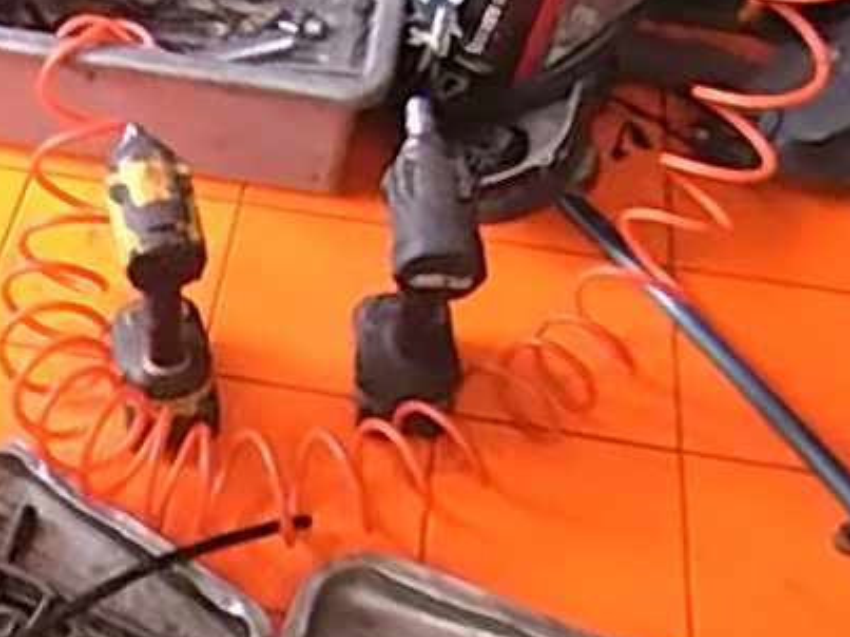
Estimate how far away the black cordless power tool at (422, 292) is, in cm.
99.6
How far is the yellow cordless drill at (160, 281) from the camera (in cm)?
97.7
